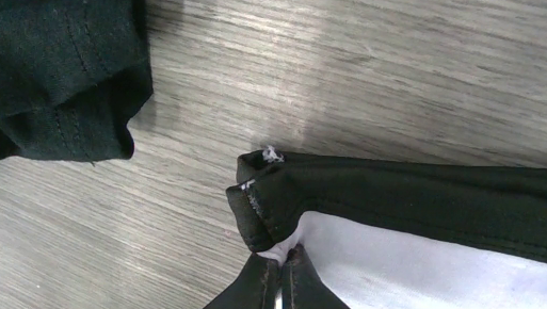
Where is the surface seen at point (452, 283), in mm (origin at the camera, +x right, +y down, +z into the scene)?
(52, 37, 128)

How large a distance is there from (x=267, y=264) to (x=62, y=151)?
70 mm

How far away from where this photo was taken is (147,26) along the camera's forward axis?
0.461 feet

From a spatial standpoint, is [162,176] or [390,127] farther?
[162,176]

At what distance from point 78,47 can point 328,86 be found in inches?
2.48

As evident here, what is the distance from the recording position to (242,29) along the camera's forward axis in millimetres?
128

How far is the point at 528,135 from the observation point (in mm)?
106

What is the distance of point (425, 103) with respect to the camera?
0.114 m

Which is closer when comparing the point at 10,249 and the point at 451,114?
the point at 451,114

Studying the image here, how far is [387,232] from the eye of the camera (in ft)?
0.428

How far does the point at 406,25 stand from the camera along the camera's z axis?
0.358 ft

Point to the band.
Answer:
[310,186]

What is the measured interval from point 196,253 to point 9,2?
97mm

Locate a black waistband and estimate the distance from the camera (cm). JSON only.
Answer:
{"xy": [502, 207], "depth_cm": 11.3}

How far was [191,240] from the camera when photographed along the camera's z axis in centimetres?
16.8

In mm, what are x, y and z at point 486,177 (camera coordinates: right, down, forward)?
(53, 6, 113)

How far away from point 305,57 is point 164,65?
0.150 feet

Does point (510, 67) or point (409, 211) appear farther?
point (409, 211)

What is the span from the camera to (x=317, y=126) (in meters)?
0.129
